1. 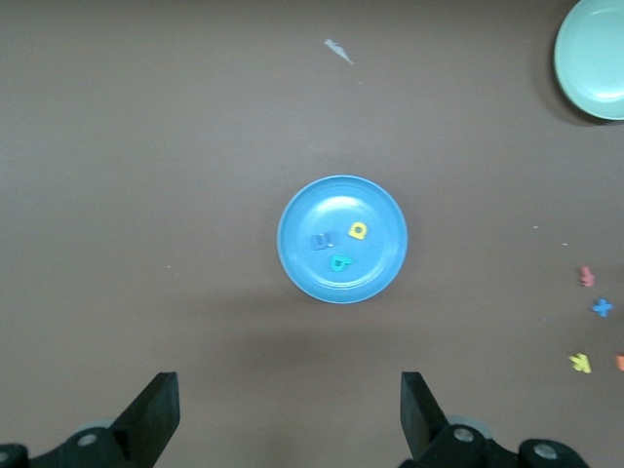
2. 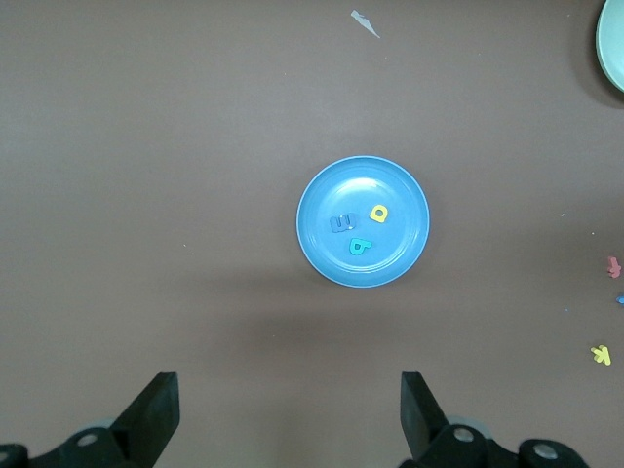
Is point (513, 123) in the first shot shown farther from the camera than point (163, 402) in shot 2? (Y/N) Y
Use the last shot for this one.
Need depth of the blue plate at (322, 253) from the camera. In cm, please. 58.1 cm
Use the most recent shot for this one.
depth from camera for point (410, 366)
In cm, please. 61.8 cm
